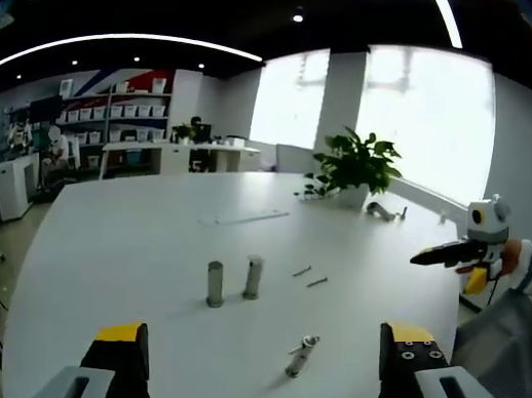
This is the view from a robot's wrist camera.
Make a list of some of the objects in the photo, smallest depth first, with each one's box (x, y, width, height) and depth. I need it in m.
1. metal cylinder: [286, 335, 33, 42]; 0.187 m
2. metal cylinder: [206, 261, 18, 47]; 0.284 m
3. metal cylinder: [242, 255, 21, 45]; 0.314 m
4. green potted plant: [304, 127, 98, 82]; 0.862 m
5. green potted plant: [173, 124, 22, 21]; 2.936 m
6. white storage bin: [110, 129, 12, 14]; 3.675 m
7. white storage bin: [152, 78, 14, 16]; 3.676 m
8. white storage bin: [138, 105, 14, 12]; 3.808 m
9. white storage bin: [137, 128, 12, 14]; 4.059 m
10. white storage bin: [150, 129, 14, 13]; 4.219 m

